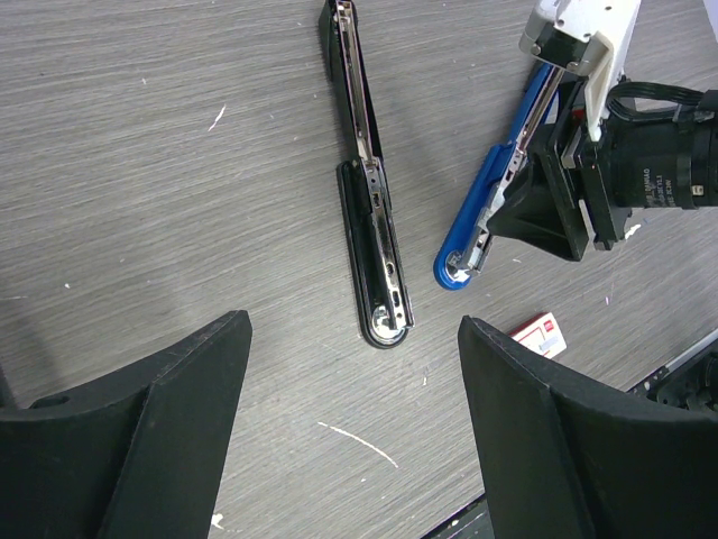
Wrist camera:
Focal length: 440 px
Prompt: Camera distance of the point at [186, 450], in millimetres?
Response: 96 mm

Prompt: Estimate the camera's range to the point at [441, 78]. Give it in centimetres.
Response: 41.8 cm

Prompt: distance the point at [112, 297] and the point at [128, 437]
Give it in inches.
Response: 10.3 in

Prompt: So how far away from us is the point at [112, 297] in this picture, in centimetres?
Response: 29.7 cm

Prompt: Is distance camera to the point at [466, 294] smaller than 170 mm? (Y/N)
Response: N

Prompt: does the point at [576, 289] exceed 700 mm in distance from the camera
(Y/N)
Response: N

